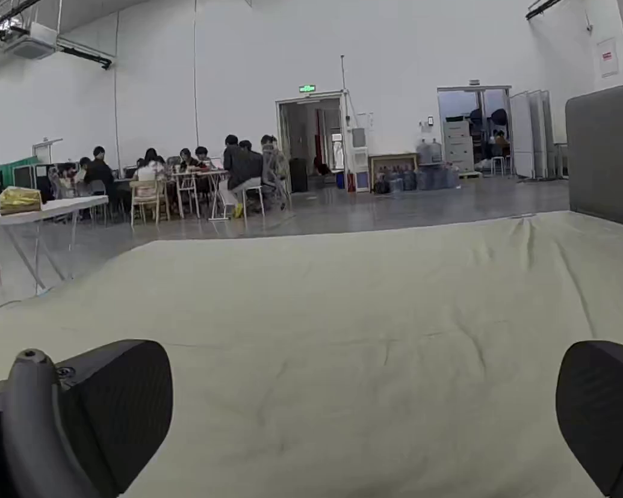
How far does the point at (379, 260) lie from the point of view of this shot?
I'd say 40.8 inches.
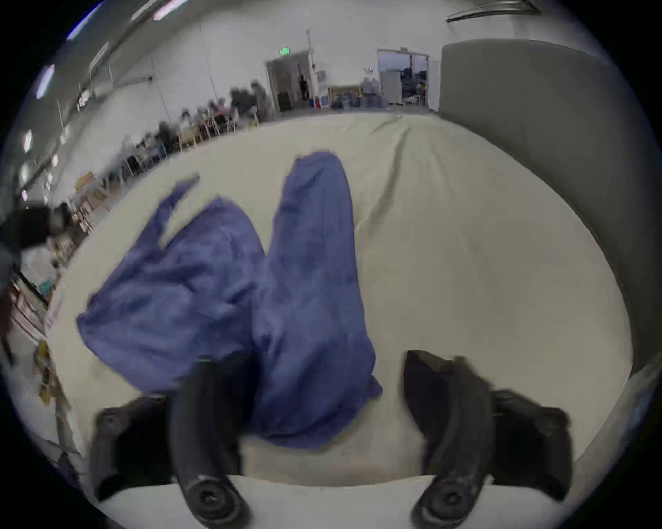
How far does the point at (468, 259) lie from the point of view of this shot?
I'd say 7.2 inches.
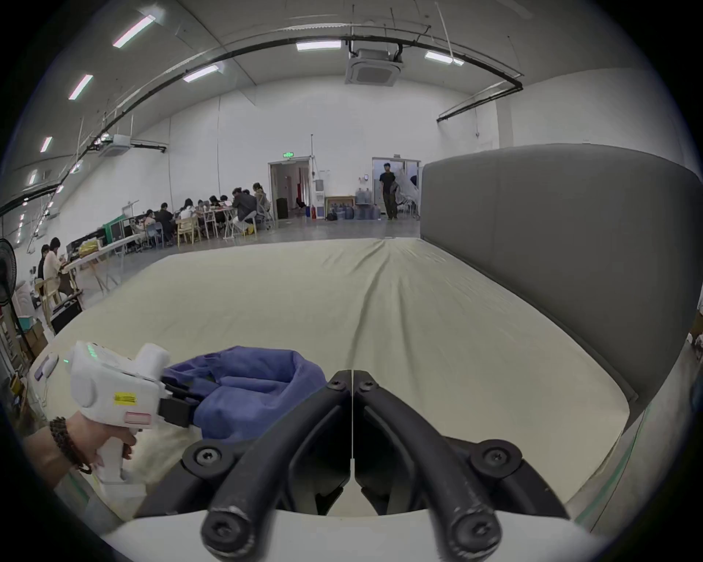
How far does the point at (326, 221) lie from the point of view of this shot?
I'd say 242.0 inches.
